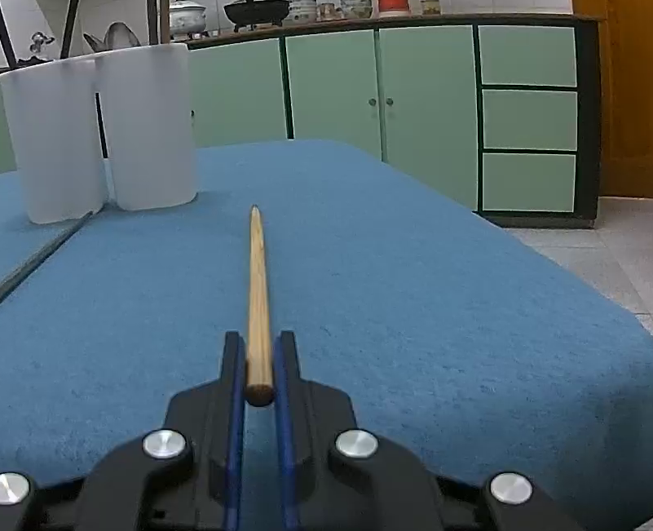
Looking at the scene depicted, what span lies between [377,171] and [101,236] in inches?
9.73

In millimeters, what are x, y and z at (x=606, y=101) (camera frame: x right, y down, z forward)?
(1321, -715, 1971)

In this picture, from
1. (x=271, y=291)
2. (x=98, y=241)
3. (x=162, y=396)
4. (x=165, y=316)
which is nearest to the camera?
(x=162, y=396)

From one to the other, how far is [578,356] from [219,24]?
8.425 ft

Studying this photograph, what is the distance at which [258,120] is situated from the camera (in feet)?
6.260

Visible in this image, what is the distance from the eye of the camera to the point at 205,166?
0.517 m

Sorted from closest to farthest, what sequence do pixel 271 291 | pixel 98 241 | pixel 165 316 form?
1. pixel 165 316
2. pixel 271 291
3. pixel 98 241

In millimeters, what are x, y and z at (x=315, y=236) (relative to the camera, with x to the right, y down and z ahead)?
(-6, -16, 282)

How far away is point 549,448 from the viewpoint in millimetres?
136

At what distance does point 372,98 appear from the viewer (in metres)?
1.757

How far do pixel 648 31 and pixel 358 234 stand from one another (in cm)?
235.7

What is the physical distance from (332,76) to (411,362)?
5.780ft

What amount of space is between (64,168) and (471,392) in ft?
1.073

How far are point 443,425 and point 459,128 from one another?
172.8cm

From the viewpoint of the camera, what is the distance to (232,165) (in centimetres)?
50.6

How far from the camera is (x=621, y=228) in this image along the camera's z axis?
171.6 cm

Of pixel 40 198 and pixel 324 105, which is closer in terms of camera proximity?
pixel 40 198

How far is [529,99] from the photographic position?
160.4 centimetres

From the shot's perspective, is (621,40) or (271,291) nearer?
(271,291)

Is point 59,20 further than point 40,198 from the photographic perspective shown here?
Yes

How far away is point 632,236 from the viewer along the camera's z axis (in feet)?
5.389

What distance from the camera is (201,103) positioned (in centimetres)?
194.0

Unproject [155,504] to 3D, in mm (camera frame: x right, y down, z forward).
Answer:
(-24, 36, 65)
